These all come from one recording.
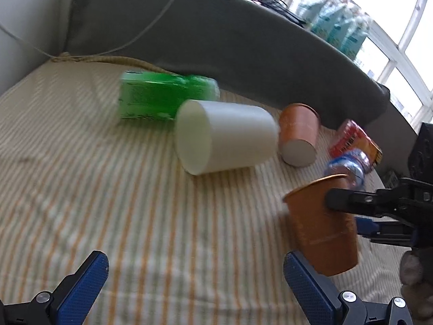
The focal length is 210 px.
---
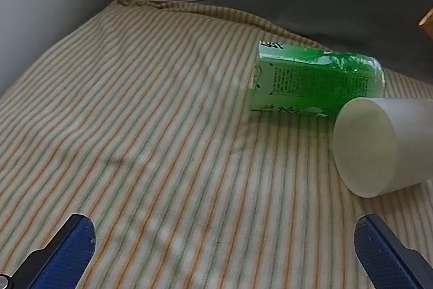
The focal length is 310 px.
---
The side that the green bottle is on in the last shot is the right.
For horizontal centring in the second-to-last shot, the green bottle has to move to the right.
